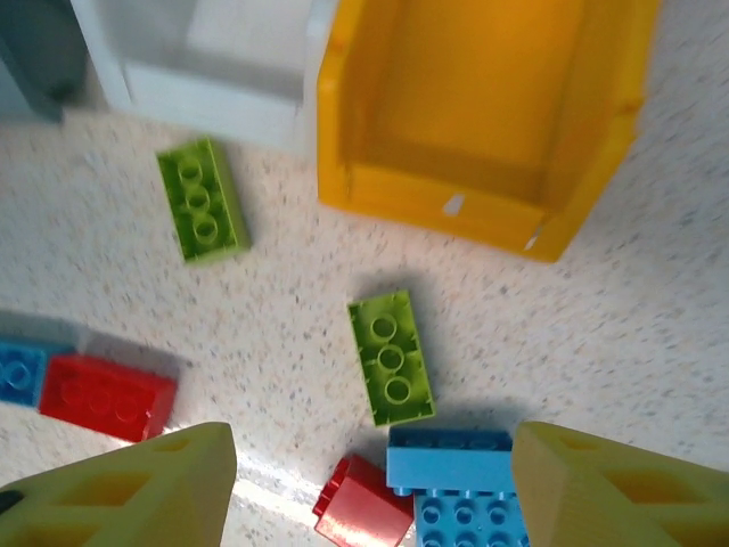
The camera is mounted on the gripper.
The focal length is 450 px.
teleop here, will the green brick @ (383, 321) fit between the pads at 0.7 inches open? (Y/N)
N
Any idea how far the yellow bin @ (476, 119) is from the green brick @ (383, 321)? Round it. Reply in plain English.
From the yellow bin @ (476, 119) to the green brick @ (383, 321) it is 5 inches.
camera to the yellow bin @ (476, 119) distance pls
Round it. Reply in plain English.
The picture puts the yellow bin @ (476, 119) at a depth of 10 inches.
